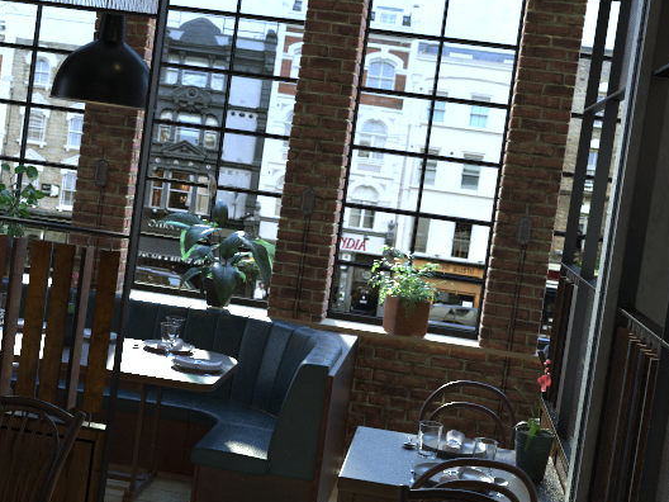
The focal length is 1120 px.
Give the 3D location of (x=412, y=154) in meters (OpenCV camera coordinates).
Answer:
(0.45, -0.57, 6.49)

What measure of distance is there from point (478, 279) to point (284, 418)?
191 cm

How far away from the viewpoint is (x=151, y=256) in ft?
22.1

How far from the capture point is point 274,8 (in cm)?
656

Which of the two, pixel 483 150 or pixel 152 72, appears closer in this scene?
pixel 152 72

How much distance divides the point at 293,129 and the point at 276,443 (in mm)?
1988

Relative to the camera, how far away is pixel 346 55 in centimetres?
624

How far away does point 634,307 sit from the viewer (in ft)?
10.5

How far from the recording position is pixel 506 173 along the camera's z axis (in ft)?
20.3

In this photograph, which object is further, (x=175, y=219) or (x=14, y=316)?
(x=175, y=219)

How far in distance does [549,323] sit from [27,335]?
3.79 meters

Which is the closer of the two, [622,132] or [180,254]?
[622,132]

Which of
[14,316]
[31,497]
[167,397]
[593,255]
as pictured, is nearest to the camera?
[31,497]

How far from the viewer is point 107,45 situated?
17.3 feet

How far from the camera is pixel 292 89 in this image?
21.6ft

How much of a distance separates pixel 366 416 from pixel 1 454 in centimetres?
333

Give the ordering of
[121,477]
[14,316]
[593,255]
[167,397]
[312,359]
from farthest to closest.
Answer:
[167,397] → [121,477] → [312,359] → [593,255] → [14,316]

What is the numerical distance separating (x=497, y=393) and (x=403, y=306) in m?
1.77

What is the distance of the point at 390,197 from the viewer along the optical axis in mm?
6558

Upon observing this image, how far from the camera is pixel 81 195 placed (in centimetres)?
646

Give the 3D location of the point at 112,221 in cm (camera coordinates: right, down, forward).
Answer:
(-129, -17, 645)

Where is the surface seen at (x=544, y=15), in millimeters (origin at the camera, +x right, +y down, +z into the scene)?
(1146, -1289, 6113)

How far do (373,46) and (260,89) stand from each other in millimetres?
712
